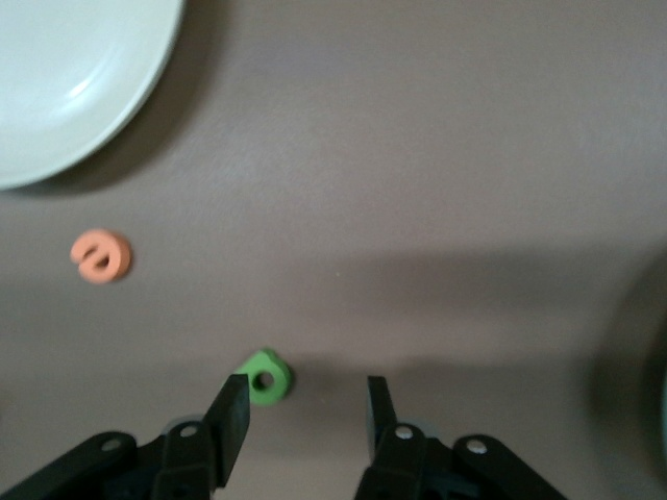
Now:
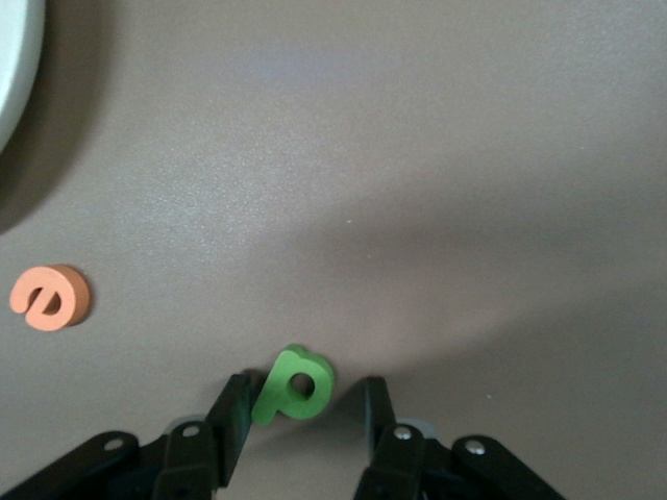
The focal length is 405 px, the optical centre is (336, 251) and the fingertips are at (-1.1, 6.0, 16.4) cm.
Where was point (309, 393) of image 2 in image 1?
[269, 387]
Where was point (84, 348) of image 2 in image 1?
[115, 304]
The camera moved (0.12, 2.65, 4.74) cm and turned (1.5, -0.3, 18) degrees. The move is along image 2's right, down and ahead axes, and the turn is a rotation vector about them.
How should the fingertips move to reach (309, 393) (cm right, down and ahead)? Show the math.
Match in image 1: (269, 387)
Lens distortion: small
Without the rotation = (269, 387) rotated by (-1.5, 0.3, -18) degrees = (318, 413)
Parallax in y = 413 - 393 = 20 px
Pixels from centre = 413 - 251 = 162 px
Depth = (focal length * move down - pixels from centre * move ahead) / parallax = (405 * 2.65 - 162 * 4.74) / 20 = (1073.25 - 767.88) / 20 = 305.37 / 20 = 15.3 cm
Right of the camera = (x - centre x) * depth / focal length = (309 - 336) * 15.3 / 405 = -1.0 cm
Down from the camera = (y - centre y) * depth / focal length = (393 - 251) * 15.3 / 405 = 5.4 cm
From the fingertips = (right, down, depth) - fingertips = (-1.0, 5.4, 15.3) - (-1.1, 6.0, 16.4) = (0.1, -0.6, -1.1) cm
Is that point where the fingertips would close? yes
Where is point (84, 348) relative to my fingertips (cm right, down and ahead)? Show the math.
Match in image 1: (115, 304)
Lens distortion: small
Without the rotation = (115, 304) rotated by (-1.5, 0.3, -18) degrees = (145, 380)
Parallax in x = 145 - 84 = 61 px
Pixels from centre = 145 - 336 = -191 px
Depth = (focal length * move right - pixels from centre * move ahead) / parallax = (405 * 0.12 - (-191) * 4.74) / 61 = (48.6 - (-905.34)) / 61 = 953.94 / 61 = 15.6 cm
Right of the camera = (x - centre x) * depth / focal length = (84 - 336) * 15.6 / 405 = -9.7 cm
Down from the camera = (y - centre y) * depth / focal length = (348 - 251) * 15.6 / 405 = 3.7 cm
From the fingertips = (right, down, depth) - fingertips = (-9.7, 3.7, 15.6) - (-1.1, 6.0, 16.4) = (-8.6, -2.3, -0.8) cm
Is that point where the fingertips would close? no
